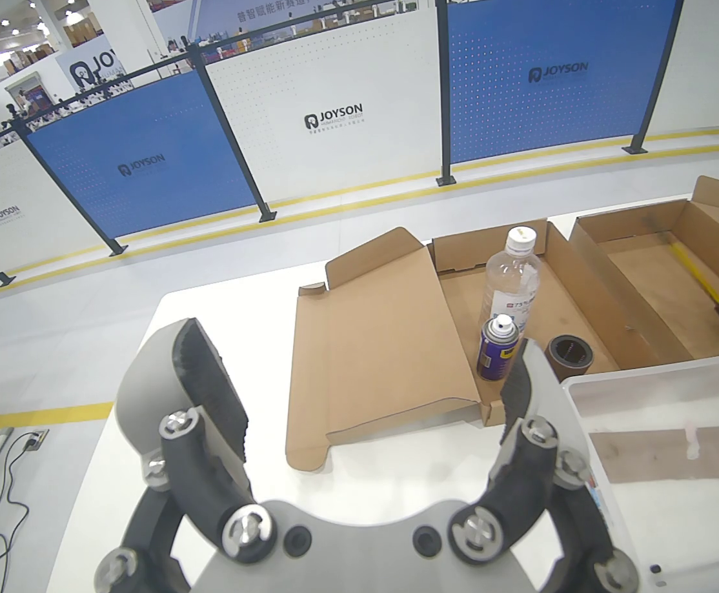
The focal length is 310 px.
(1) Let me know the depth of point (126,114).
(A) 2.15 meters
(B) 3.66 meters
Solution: A
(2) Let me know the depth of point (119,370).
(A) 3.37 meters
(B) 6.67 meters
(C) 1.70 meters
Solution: C
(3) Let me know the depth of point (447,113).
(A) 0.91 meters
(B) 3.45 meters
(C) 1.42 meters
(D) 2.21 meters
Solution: D
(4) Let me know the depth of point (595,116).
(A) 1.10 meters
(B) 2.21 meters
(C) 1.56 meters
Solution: B
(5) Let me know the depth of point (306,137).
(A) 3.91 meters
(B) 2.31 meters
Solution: B
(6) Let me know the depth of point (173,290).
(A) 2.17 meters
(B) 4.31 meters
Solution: A
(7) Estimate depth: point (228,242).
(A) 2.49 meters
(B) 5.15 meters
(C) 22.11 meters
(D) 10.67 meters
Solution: A
